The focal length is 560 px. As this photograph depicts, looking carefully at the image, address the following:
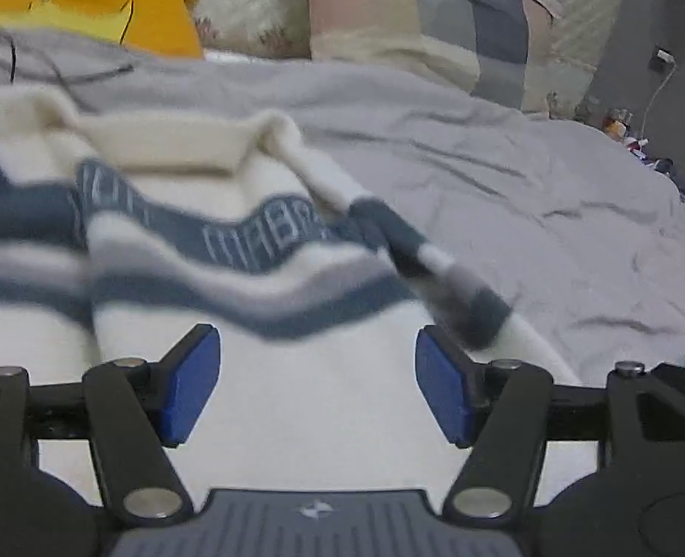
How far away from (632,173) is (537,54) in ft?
1.379

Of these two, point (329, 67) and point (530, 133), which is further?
point (530, 133)

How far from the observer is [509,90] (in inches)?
48.67

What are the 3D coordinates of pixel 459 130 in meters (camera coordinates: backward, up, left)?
(-0.924, 0.253, -0.205)

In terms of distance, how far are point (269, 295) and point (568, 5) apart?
1.376 metres

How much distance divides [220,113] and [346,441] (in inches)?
20.24

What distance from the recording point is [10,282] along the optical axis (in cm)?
33.2

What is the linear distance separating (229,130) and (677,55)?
1.788m

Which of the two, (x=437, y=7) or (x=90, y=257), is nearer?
(x=90, y=257)

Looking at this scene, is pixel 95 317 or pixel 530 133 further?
pixel 530 133

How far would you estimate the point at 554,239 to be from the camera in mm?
705

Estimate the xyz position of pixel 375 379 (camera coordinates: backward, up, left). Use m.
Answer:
(-0.385, -0.071, -0.023)

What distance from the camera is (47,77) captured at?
0.591 meters

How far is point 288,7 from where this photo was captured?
1.104 meters

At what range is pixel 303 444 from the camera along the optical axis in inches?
12.74

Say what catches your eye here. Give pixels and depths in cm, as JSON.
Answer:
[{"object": "patchwork pillow", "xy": [432, 30], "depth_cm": 108.9}, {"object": "grey bedsheet", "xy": [543, 202], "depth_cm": 80.9}, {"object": "yellow pillow", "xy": [36, 8], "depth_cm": 71.6}]

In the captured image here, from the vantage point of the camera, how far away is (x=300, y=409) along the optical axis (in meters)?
0.345

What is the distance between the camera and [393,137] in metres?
0.786
